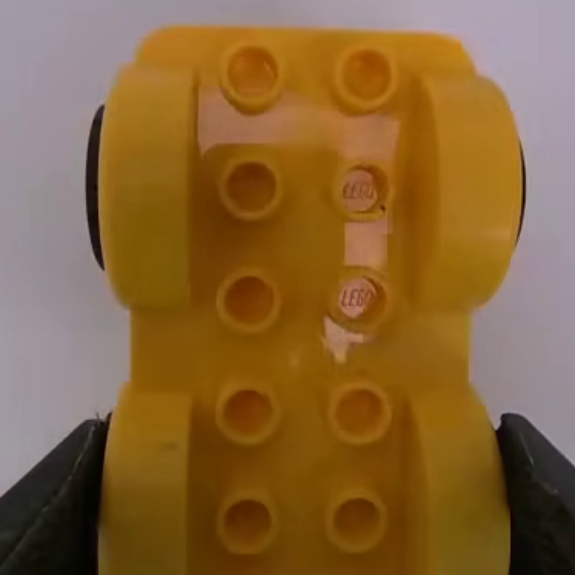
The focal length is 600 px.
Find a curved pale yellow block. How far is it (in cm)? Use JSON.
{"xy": [149, 114], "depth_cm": 8.0}
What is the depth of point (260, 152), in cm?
8.5
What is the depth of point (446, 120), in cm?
7.9
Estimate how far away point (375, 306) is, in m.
0.087
